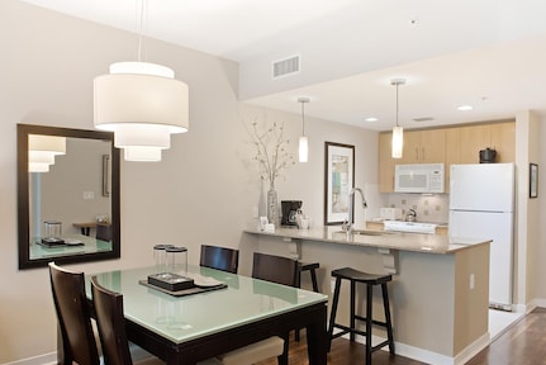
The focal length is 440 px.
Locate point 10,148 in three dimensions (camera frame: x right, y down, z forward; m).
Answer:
(-1.81, -0.22, 3.17)

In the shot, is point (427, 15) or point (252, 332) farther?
point (427, 15)

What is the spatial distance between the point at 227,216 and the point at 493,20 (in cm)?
287

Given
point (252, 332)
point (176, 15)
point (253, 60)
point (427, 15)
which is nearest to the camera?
point (252, 332)

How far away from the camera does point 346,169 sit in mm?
5837

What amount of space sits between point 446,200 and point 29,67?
194 inches

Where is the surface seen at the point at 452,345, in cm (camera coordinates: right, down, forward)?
(134, 122, 312)

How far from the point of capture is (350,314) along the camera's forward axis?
3.69m

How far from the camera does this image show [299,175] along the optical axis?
5.18 metres

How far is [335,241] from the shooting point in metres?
3.68

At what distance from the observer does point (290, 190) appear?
5071mm

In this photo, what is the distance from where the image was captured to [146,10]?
3355 millimetres

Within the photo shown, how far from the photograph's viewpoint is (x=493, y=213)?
474 cm

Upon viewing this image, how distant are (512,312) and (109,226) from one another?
419 centimetres

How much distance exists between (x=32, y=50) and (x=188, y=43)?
125 centimetres

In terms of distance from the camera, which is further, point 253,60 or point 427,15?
point 253,60

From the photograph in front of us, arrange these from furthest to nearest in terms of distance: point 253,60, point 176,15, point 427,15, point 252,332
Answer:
1. point 253,60
2. point 176,15
3. point 427,15
4. point 252,332

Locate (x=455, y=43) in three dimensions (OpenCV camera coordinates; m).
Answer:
(1.17, -0.88, 2.79)

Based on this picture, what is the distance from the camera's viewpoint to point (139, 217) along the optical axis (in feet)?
12.4

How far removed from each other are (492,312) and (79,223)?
13.8 ft

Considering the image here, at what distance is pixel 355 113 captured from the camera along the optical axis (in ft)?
16.4

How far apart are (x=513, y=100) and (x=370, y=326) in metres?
2.61

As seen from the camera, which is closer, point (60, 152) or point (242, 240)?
point (60, 152)
